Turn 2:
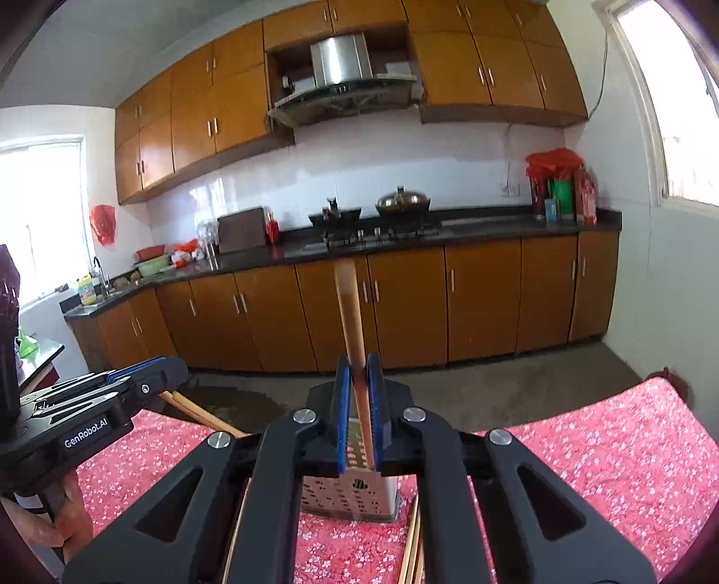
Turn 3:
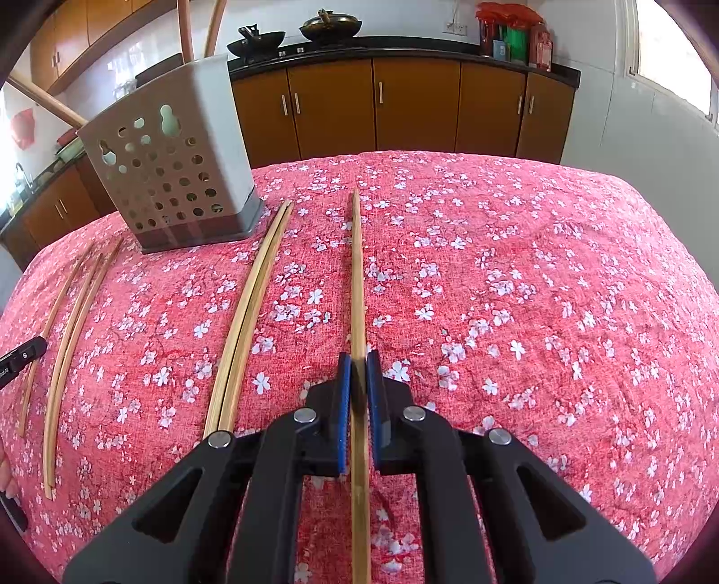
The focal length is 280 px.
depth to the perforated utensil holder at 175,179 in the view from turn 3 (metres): 0.16
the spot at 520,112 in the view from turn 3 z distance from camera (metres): 1.07
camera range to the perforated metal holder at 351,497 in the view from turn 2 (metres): 0.24
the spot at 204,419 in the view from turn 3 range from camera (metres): 0.11
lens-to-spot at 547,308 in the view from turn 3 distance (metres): 0.14
